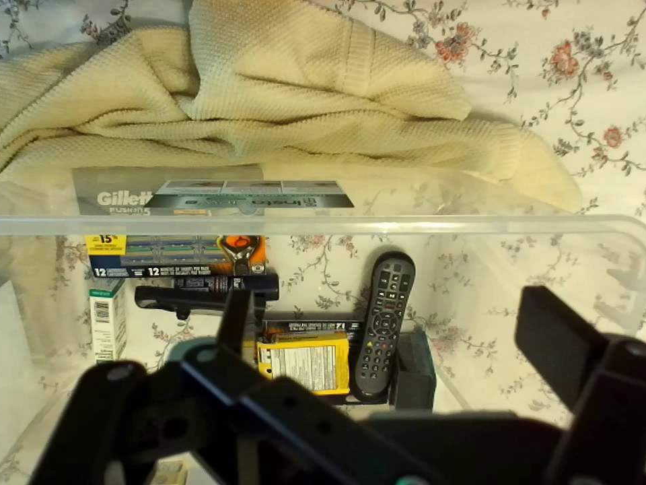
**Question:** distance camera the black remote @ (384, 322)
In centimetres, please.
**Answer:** 58.8

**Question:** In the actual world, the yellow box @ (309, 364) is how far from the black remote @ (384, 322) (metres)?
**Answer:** 0.104

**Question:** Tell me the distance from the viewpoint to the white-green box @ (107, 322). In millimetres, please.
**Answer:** 566

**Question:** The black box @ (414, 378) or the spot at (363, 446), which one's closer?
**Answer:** spot at (363, 446)

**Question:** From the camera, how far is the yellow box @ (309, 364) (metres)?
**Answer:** 0.597

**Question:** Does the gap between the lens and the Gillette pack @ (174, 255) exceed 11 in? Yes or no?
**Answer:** yes

